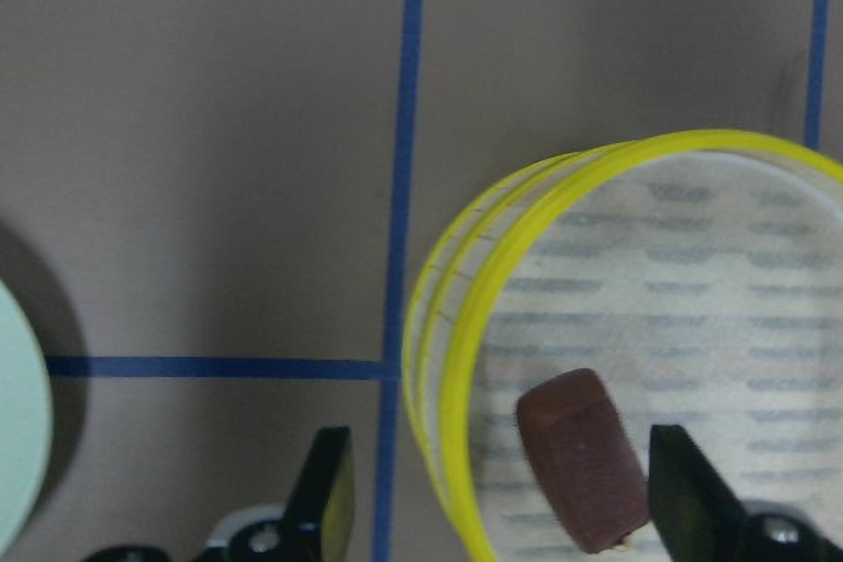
To be in line with the pale green plate located at (16, 416), the fingertips should slide nine inches left.
The depth of the pale green plate located at (16, 416) is fourteen inches.
